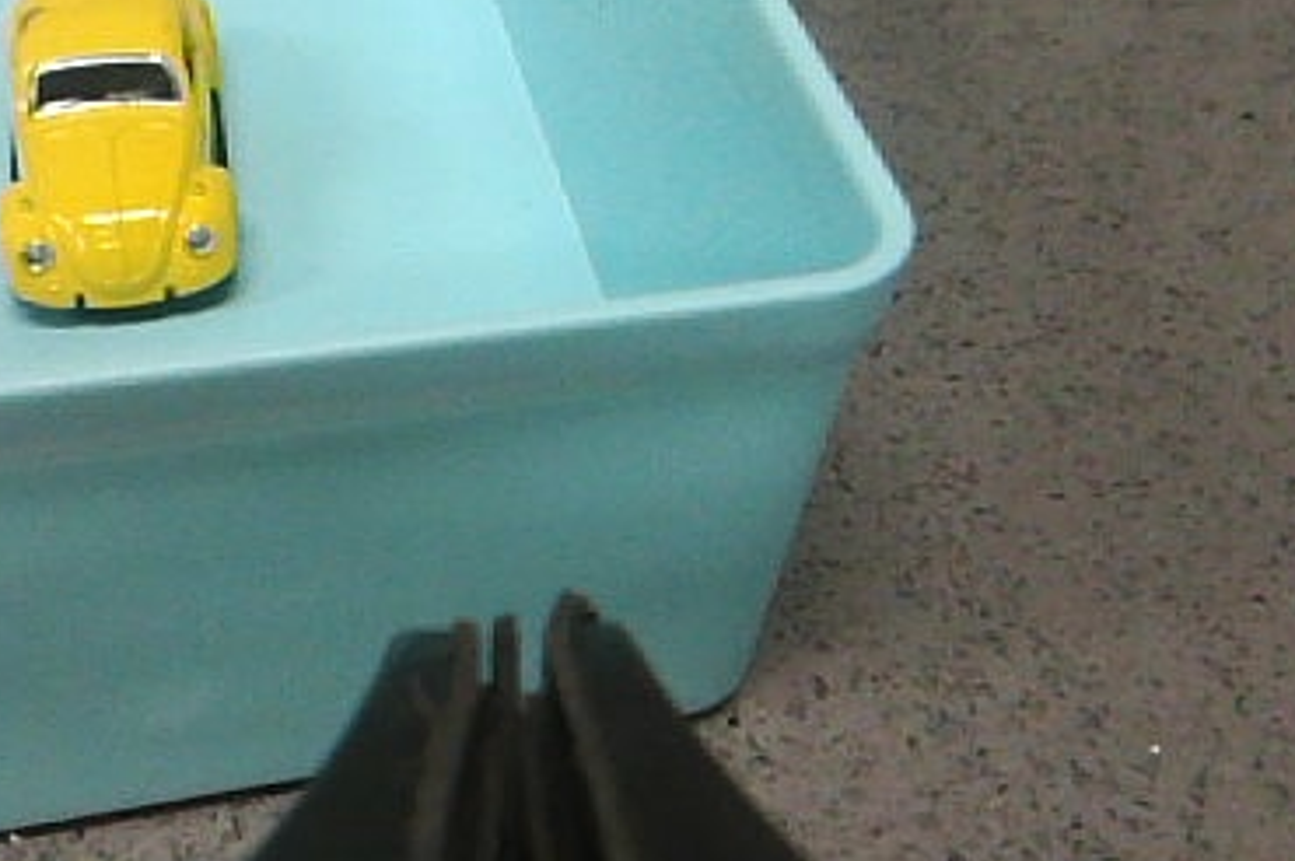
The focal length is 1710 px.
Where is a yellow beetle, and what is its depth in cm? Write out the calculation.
Position in the image: (113, 127)
Opposite edges: (12, 134), (225, 134)
Size in pixels = 225 - 12 = 213 px
Actual size: about 4.4 cm
Depth = focal length * actual size / size in pixels = 1710 * 4.4 / 213 = 35.3 cm
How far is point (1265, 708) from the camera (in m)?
0.283
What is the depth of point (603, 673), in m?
0.111
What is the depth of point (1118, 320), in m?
0.352
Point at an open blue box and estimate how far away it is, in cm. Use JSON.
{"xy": [89, 530], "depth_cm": 21.3}
